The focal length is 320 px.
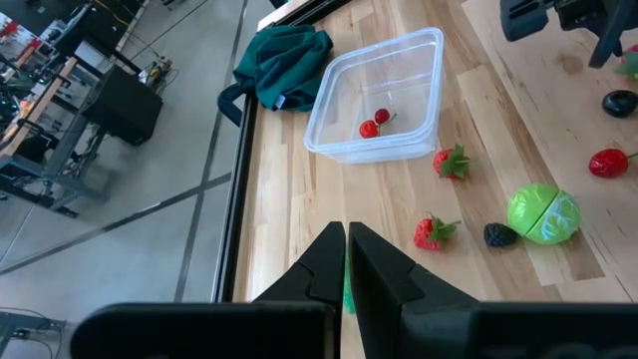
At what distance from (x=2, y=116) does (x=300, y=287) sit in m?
4.08

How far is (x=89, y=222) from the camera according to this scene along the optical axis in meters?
3.09

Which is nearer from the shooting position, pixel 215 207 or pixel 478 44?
pixel 478 44

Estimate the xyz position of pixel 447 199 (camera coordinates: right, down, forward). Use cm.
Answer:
(13.7, 1.9, 35.1)

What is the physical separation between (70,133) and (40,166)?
0.40 m

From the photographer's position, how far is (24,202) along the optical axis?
4505 millimetres

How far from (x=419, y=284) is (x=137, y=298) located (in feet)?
8.08

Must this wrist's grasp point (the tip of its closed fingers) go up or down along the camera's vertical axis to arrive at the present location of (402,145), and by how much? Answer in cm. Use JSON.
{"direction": "up", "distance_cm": 6.1}

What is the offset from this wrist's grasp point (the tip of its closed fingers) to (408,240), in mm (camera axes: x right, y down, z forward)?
(85, 45, 244)

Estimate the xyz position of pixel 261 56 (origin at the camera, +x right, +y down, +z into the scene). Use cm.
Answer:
(-11.9, -25.1, 64.0)

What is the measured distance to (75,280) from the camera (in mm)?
2663

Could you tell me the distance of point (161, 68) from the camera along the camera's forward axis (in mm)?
3897

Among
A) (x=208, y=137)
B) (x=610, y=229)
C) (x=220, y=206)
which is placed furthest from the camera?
(x=208, y=137)

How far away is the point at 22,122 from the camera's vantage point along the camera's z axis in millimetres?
2683

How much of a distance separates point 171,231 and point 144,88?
6.423ft

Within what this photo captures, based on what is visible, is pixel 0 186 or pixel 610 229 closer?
pixel 610 229

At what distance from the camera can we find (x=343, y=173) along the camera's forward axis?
1.493 feet

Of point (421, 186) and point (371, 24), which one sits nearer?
point (421, 186)

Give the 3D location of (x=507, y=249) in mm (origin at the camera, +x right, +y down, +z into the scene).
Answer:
(172, 62, 296)

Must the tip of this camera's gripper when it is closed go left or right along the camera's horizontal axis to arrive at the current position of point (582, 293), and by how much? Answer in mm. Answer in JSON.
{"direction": "right", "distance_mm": 197}

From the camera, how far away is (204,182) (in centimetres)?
234.4

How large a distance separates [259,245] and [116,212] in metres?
2.99

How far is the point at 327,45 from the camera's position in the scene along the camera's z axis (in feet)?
1.95

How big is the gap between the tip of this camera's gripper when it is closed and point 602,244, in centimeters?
26.9

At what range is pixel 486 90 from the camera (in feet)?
1.29

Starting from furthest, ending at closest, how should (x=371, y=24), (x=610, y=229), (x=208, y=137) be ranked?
1. (x=208, y=137)
2. (x=371, y=24)
3. (x=610, y=229)

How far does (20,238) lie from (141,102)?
8.084 ft
